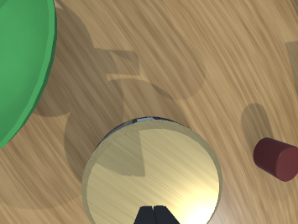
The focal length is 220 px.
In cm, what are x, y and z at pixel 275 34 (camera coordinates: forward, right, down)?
(15.5, 10.4, -6.5)

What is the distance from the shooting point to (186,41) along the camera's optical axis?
0.149m

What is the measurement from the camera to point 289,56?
157mm

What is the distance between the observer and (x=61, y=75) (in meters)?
0.142

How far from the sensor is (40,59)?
125mm

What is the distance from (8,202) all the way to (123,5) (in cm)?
17.6

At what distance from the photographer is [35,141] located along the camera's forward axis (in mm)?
143

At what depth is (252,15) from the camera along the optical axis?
0.152 m

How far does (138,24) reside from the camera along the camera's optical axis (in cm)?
14.5

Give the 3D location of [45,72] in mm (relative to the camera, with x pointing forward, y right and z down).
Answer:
(94, -47, -19)

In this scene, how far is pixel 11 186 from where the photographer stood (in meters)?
0.142

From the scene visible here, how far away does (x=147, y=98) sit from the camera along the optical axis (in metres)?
0.148

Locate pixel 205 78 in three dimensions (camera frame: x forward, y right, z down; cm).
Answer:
(15.1, 3.9, -2.4)
